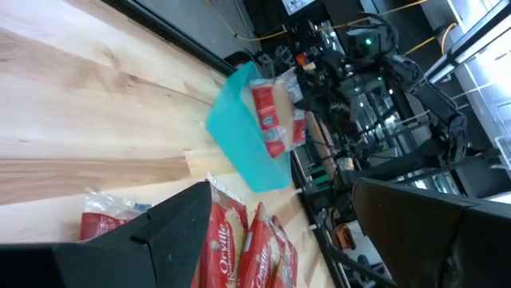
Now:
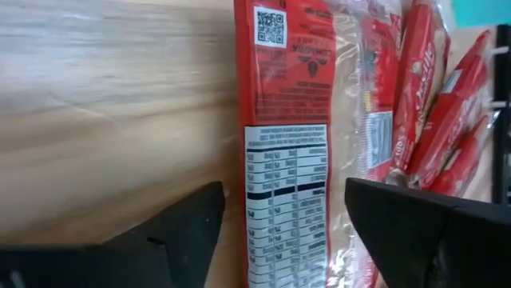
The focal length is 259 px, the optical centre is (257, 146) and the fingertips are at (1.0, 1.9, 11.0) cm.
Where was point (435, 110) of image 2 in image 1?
[242, 266]
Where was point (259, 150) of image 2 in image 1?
out of view
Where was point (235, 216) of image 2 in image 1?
out of view
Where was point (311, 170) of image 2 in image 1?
out of view
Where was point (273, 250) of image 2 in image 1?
out of view
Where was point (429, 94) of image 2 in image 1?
[235, 255]
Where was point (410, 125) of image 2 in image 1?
[220, 286]
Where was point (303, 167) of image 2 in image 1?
out of view
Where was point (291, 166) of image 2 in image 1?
out of view
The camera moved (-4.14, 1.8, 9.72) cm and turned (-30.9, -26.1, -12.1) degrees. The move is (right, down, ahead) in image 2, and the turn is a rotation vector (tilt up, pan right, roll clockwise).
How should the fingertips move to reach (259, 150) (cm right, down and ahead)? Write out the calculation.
Match in image 1: out of view, so can't triangulate
Depth by eye: about 9.4 cm
Right of the camera = (x - centre x) * depth / focal length = (259 - 257) * 9.4 / 259 = 0.1 cm
Down from the camera = (y - centre y) * depth / focal length = (150 - 146) * 9.4 / 259 = 0.1 cm
Offset = (right, down, depth) - fingertips = (0.1, 0.1, 9.4) - (1.0, 1.9, 11.0) = (-0.9, -1.8, -1.6) cm
Is that point where the fingertips would close? no
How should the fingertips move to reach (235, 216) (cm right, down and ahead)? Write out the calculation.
Match in image 1: out of view, so can't triangulate
Depth by eye: about 12.2 cm
Right of the camera = (x - centre x) * depth / focal length = (235 - 257) * 12.2 / 259 = -1.0 cm
Down from the camera = (y - centre y) * depth / focal length = (216 - 146) * 12.2 / 259 = 3.3 cm
Offset = (right, down, depth) - fingertips = (-1.0, 3.3, 12.2) - (1.0, 1.9, 11.0) = (-2.0, 1.4, 1.2) cm
Is that point where the fingertips would close? maybe
